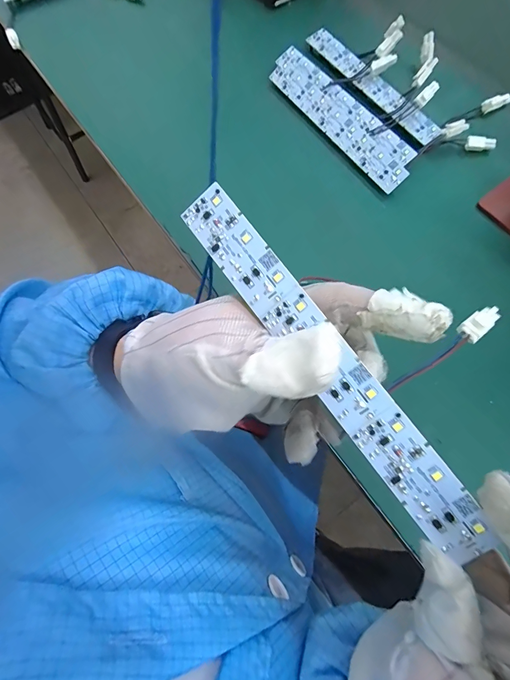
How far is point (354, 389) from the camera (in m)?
0.148
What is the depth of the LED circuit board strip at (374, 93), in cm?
35.8
